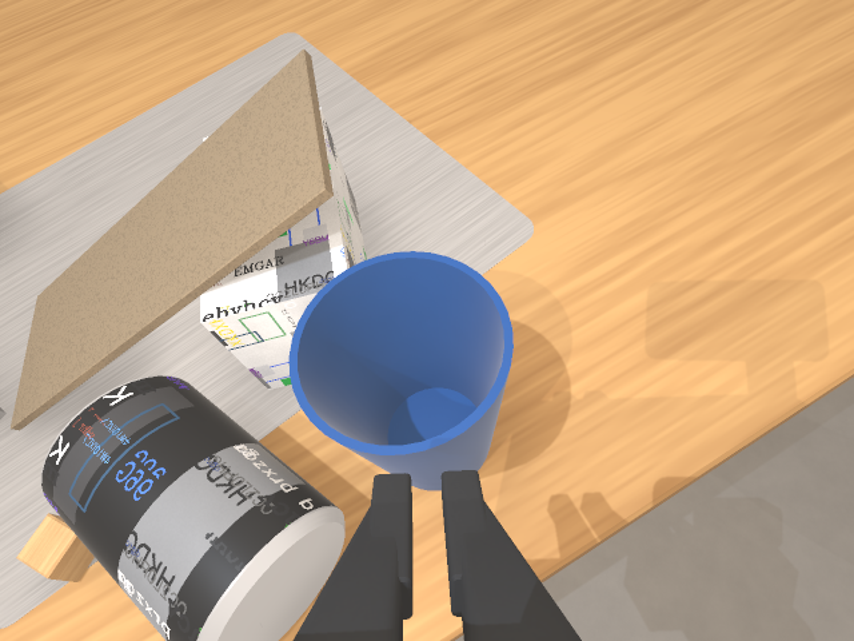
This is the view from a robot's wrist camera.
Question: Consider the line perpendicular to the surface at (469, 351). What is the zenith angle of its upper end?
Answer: 83°

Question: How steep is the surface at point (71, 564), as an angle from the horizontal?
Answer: 90°

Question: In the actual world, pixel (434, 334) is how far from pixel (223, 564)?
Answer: 120 mm

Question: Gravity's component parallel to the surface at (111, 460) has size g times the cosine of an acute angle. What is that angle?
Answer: 88°

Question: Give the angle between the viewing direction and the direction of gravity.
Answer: 31°

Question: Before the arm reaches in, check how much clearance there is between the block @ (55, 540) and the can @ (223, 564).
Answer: 10 mm

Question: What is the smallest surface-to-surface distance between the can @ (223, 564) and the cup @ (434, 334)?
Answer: 23 mm

